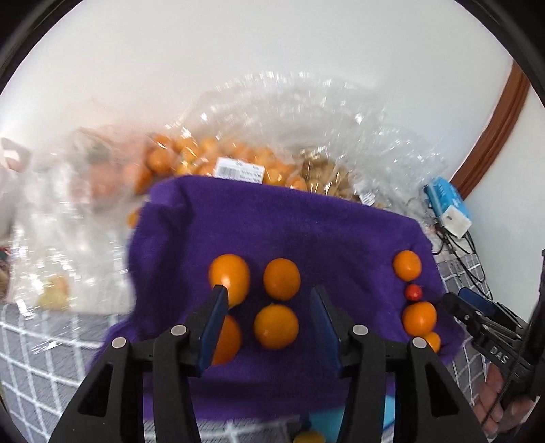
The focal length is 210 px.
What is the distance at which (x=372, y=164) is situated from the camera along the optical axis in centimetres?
27.6

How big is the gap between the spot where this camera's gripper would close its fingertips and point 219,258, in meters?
0.055

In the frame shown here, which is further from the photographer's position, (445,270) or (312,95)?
(445,270)

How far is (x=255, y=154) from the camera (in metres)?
0.241

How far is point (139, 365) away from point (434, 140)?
1.894 ft

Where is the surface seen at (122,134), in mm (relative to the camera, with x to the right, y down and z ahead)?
(-186, -129, 193)

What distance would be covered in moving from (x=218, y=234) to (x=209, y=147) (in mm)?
111

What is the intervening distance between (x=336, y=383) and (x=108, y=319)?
0.674ft

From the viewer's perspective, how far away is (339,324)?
80 mm

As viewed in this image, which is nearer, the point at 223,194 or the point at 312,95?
the point at 223,194

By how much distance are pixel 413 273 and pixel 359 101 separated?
10.36 inches

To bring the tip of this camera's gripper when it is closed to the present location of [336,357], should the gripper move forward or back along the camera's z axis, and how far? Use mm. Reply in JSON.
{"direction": "back", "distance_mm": 63}

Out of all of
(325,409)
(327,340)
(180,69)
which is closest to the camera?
(327,340)

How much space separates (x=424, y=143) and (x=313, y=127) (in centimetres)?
20.1

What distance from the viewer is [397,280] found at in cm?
22.4

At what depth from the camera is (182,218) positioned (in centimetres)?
18.5

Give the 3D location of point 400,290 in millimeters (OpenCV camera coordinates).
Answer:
(161, 66, 216)

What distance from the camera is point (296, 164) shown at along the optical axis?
26.6 cm

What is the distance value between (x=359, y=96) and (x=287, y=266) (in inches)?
11.22

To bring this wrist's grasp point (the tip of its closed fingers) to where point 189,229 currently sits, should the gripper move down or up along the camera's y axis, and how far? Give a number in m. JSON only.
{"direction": "up", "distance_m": 0.042}

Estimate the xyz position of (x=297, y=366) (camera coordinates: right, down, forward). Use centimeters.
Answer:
(2.3, 10.8, 15.0)

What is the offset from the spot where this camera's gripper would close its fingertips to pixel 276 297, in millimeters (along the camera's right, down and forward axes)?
(6, 16, 38)

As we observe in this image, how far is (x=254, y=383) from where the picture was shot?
135 millimetres

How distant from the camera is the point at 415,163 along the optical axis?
288 mm

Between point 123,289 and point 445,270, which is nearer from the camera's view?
point 123,289

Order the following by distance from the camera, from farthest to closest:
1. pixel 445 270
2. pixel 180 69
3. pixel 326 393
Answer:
pixel 445 270 > pixel 180 69 > pixel 326 393

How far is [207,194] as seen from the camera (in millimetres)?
204
